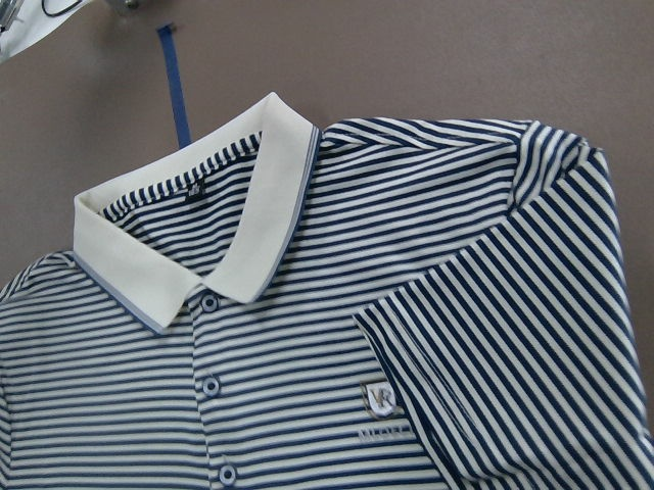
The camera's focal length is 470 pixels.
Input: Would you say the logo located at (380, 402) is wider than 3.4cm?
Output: no
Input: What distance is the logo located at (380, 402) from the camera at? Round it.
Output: 25cm
